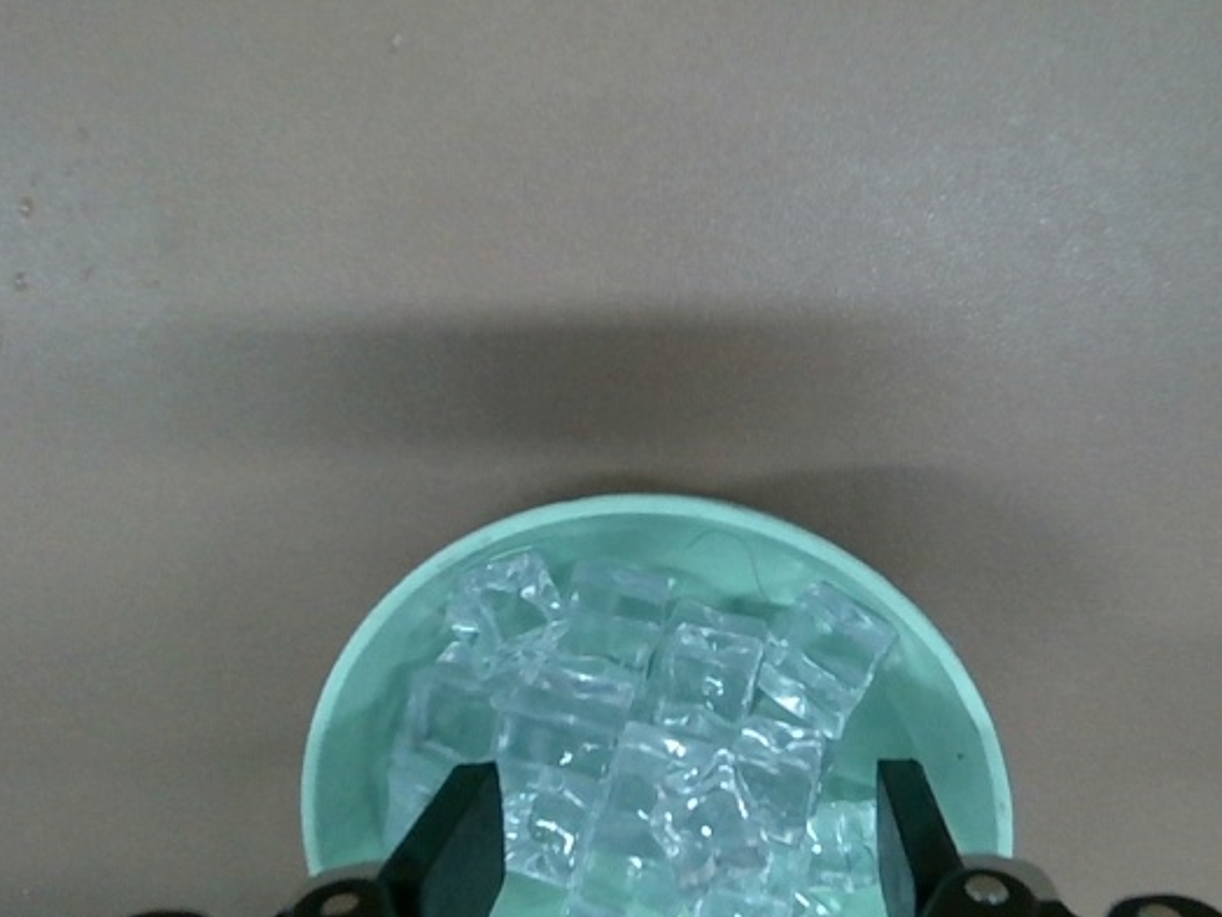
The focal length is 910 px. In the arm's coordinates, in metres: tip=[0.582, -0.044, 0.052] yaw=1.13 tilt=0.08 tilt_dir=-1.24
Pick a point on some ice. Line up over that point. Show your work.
Ice: pixel (817, 675)
Going straight down, the gripper lands at: (704, 719)
Offset right in the picture ≈ 0.024 m
Offset up in the picture ≈ 0.010 m
Picture right, in the arm's axes = (cos(yaw), sin(yaw)) = (cos(1.13), sin(1.13)) = (0.427, 0.904)
Picture up, in the arm's axes = (-sin(yaw), cos(yaw)) = (-0.904, 0.427)
Move = offset right × picture right + offset up × picture up = 0.024 × (0.427, 0.904) + 0.010 × (-0.904, 0.427) = (0.001, 0.026) m
Target = tip + move = (0.582, -0.044) + (0.001, 0.026) = (0.583, -0.018) m
Length of the move = √(0.001² + 0.026²) = 0.026 m
Already lined up (within 0.02 m)? 0.026 ≥ 0.02, so no
